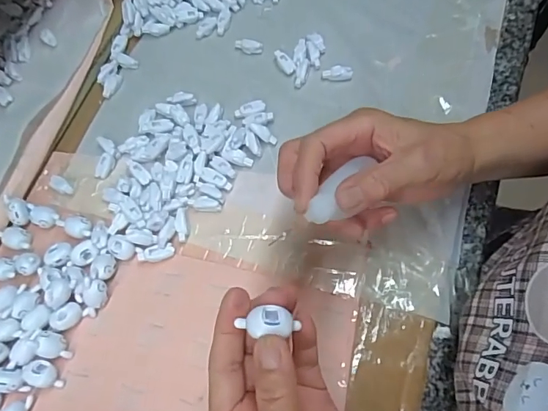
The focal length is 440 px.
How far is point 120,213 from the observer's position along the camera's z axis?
0.37 m

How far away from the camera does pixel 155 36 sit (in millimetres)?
475

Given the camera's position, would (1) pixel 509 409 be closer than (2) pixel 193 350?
Yes

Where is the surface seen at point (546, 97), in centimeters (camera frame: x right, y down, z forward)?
(20.8, -8.2, 33.5)

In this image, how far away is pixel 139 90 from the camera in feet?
1.50

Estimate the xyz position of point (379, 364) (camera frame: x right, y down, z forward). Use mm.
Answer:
(76, 115, 318)

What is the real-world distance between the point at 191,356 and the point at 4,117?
28.9cm

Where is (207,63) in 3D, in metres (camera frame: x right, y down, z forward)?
(-0.069, -0.148, 0.459)

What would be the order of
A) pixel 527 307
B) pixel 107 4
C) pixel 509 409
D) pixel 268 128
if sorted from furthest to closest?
pixel 107 4 > pixel 268 128 > pixel 527 307 > pixel 509 409

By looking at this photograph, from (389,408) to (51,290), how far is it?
0.26 metres

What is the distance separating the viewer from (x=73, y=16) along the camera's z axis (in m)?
0.46

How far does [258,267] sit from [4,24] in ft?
1.23

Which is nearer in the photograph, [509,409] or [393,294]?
[509,409]

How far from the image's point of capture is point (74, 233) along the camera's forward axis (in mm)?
374

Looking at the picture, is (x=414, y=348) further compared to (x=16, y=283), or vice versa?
(x=16, y=283)

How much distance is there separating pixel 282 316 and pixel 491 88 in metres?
0.32

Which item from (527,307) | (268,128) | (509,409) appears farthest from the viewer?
(268,128)

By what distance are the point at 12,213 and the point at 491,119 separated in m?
0.39

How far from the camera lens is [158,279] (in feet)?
1.18

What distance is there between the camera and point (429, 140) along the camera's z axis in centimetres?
27.6

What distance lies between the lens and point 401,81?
1.384 ft

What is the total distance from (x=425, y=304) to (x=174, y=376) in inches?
7.69

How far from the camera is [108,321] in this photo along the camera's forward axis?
349 mm
